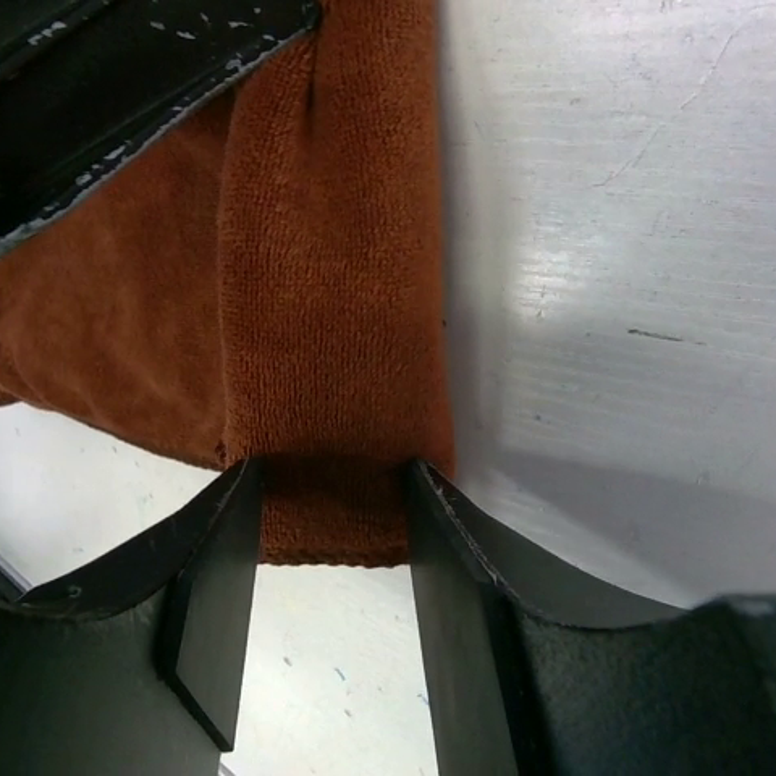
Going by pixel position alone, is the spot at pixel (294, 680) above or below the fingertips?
below
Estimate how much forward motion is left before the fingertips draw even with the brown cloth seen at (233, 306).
roughly 1 in
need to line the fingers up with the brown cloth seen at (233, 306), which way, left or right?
left
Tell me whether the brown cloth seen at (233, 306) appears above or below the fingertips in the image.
above
